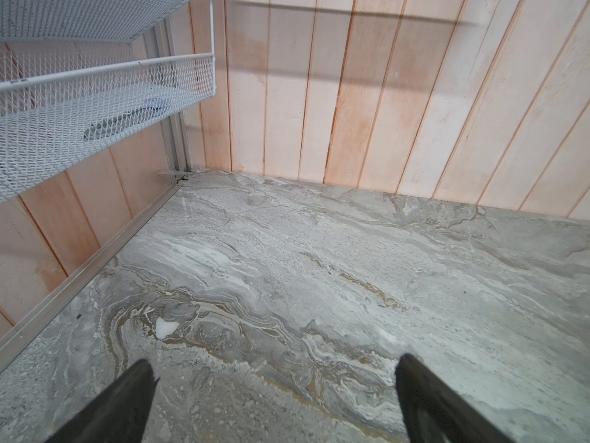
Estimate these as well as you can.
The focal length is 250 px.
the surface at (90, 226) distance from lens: 316 millimeters
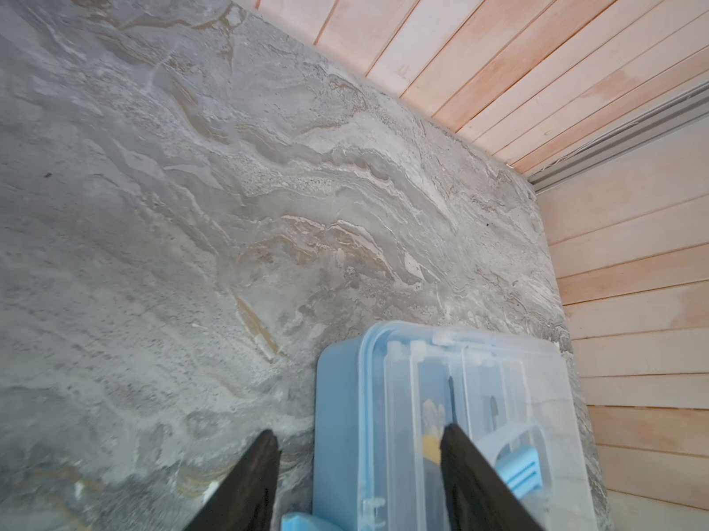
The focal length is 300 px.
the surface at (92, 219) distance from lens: 179 millimeters
